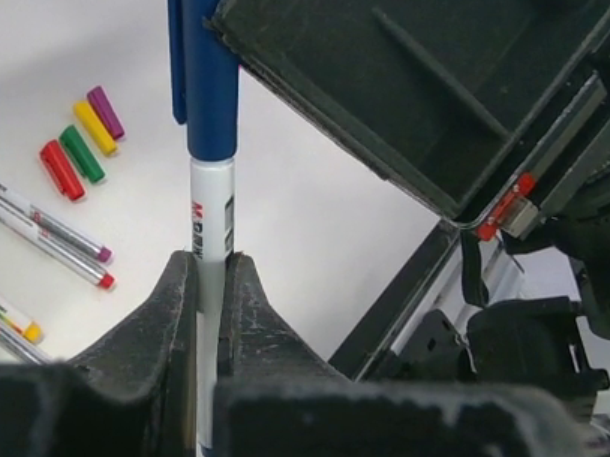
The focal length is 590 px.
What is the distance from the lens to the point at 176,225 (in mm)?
416

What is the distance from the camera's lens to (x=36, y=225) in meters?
0.336

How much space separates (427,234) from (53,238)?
1.342 feet

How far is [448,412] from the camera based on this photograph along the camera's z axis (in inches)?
1.36

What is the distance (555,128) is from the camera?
146 mm

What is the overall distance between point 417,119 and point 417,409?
111mm

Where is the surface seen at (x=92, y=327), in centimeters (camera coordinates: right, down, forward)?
(-12.7, 5.9, 34.1)

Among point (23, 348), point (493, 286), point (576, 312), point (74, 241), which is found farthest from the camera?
point (493, 286)

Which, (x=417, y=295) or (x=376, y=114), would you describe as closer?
(x=376, y=114)

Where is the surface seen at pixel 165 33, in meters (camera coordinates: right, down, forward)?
(-0.122, -0.170, 0.496)

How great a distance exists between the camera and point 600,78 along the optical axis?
147mm

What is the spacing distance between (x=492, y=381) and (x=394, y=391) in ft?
1.312

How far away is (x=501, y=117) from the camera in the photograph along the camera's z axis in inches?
5.75

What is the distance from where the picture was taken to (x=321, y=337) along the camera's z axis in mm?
468

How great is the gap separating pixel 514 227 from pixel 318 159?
1.379 ft

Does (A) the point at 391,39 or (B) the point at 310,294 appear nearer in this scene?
(A) the point at 391,39

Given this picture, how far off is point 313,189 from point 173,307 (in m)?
0.441

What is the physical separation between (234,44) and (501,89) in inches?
2.81

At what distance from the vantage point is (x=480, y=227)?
0.502ft

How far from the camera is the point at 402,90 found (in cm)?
13.2

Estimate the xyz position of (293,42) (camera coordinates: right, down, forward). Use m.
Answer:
(-0.002, -0.036, 0.114)

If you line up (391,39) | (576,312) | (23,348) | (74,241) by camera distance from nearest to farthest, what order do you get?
(391,39) → (23,348) → (74,241) → (576,312)

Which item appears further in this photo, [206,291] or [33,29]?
[33,29]
